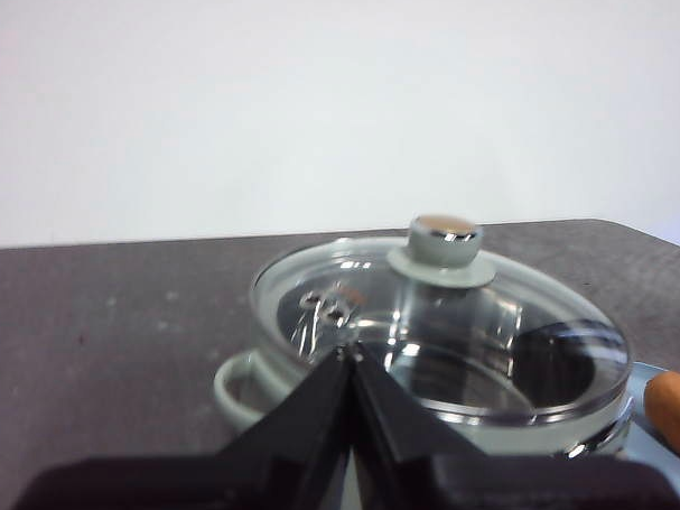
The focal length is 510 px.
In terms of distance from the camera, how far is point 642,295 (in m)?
0.75

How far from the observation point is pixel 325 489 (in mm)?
92

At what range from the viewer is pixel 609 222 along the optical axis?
112.7 cm

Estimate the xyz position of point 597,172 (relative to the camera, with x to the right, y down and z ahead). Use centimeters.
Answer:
(56.5, -18.2, 111.0)

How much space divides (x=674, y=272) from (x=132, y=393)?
0.86 m

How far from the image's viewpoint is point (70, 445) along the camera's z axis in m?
0.38

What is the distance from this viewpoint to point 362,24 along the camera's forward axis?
2.581 ft

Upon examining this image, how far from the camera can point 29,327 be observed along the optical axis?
526 mm

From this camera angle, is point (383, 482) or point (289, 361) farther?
point (289, 361)

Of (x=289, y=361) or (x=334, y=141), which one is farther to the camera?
(x=334, y=141)

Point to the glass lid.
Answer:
(441,321)

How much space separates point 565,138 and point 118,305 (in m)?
0.89

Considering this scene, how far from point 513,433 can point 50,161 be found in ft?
2.25

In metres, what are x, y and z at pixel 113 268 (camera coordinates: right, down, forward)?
(-0.295, 0.018, 0.671)

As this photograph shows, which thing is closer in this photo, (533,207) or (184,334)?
(184,334)

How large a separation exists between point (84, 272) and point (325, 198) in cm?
39.2

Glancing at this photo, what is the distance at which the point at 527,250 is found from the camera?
89.0 cm

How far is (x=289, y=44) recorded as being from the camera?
0.76 meters
